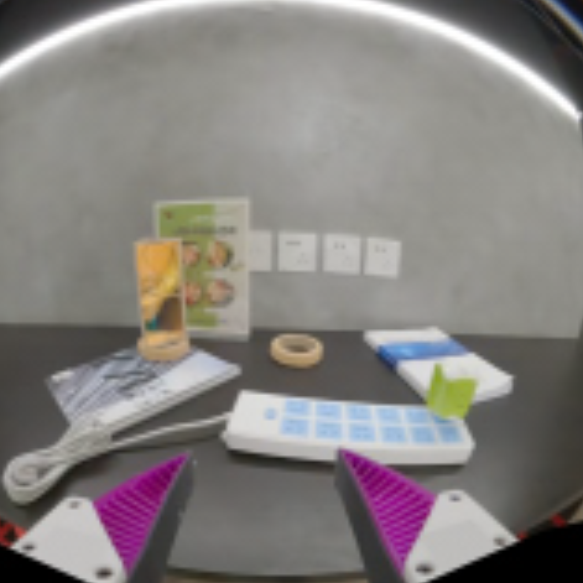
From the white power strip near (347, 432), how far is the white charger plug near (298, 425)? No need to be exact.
0.06 metres.
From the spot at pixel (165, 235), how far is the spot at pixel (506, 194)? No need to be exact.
0.91 metres.
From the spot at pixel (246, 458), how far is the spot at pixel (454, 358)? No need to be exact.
0.49 metres.
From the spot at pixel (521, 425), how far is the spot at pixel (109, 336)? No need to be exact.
0.89 metres.
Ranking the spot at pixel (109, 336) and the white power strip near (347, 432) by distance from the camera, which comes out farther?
The spot at pixel (109, 336).
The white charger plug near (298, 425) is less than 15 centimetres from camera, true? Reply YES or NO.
NO.
